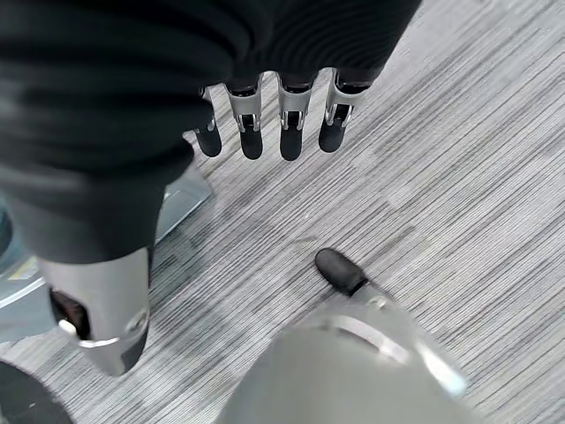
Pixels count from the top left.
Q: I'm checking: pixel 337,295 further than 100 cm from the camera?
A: no
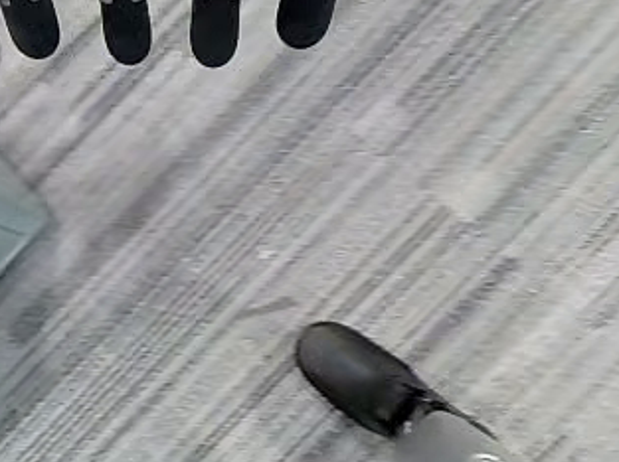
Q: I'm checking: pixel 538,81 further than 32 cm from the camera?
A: yes
